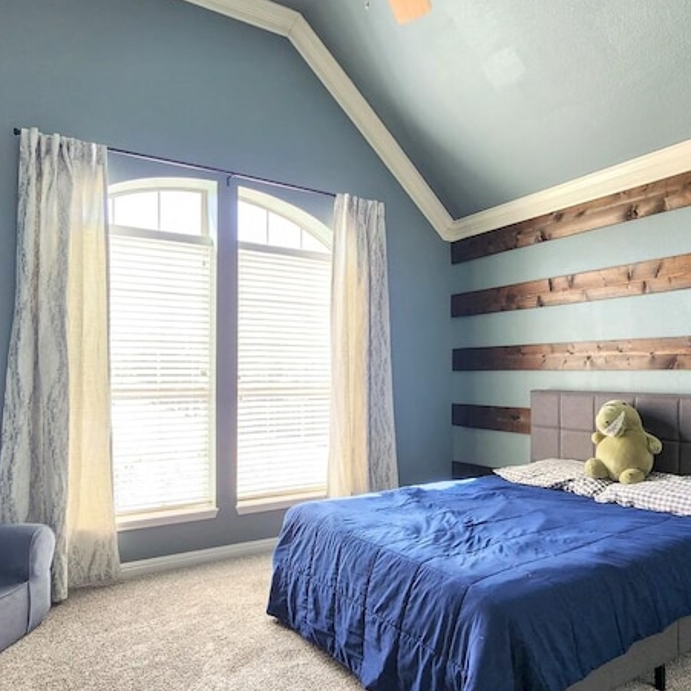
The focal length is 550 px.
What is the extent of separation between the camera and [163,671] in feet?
7.47

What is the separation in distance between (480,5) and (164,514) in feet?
12.0

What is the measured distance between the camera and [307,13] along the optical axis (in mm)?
4092

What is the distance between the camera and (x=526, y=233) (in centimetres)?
433

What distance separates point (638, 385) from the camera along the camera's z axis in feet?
11.7

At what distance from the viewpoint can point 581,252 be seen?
155 inches

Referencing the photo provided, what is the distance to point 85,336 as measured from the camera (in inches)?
127

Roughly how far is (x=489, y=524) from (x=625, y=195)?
246 cm

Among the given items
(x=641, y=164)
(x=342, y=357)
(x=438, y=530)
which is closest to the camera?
(x=438, y=530)

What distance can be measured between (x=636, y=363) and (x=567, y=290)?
743 millimetres

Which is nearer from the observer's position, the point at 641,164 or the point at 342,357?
the point at 641,164

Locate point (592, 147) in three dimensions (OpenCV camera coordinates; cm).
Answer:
(161, -128, 365)

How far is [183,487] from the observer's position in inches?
144

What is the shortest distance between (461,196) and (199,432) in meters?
2.86

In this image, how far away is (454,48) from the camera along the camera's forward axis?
3.60 m

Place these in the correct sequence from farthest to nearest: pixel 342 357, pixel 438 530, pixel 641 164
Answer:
1. pixel 342 357
2. pixel 641 164
3. pixel 438 530

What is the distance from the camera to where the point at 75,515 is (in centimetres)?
316

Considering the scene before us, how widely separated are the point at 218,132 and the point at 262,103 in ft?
1.48

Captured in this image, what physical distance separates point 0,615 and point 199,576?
1.21 meters

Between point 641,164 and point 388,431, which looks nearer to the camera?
point 641,164

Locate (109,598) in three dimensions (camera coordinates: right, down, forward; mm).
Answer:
(-1353, 1452, 3040)

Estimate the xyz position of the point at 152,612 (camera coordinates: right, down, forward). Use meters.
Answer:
(-1.05, 1.45, 2.87)

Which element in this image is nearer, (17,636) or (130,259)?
(17,636)
